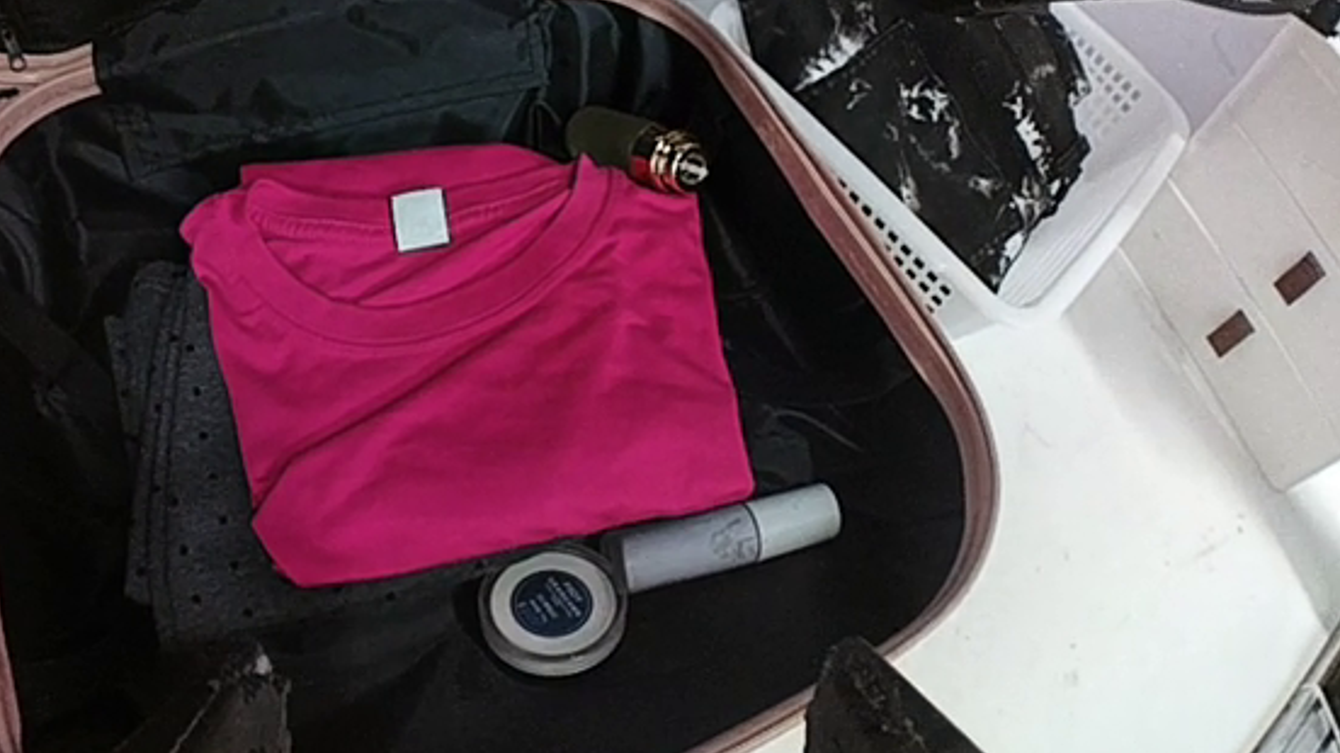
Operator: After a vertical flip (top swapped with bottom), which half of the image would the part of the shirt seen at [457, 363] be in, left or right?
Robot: left
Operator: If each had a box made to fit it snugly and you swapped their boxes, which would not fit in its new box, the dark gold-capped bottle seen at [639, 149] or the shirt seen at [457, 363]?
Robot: the shirt
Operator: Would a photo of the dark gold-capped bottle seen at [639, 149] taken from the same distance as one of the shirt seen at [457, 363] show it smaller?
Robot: yes
